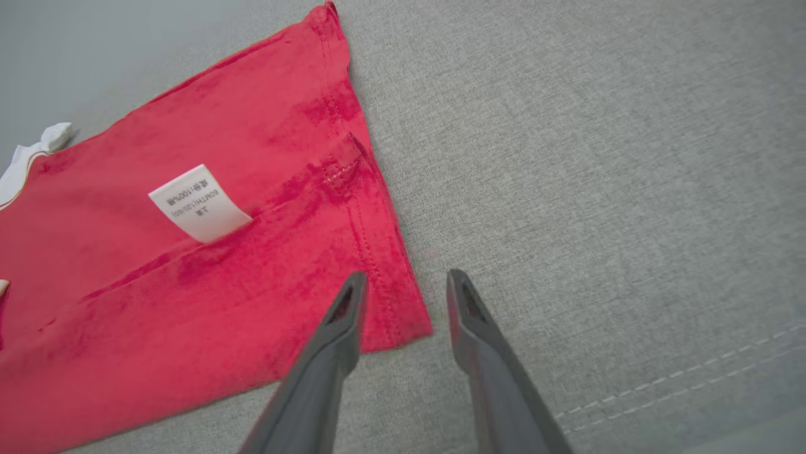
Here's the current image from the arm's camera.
Operator: Judging by the image, how wide do you think the white care label seen at column 199, row 202 is?
Robot: ~0.03 m.
Operator: So how far away from us is the white care label seen at column 199, row 202 in this picture?
Robot: ~0.13 m.
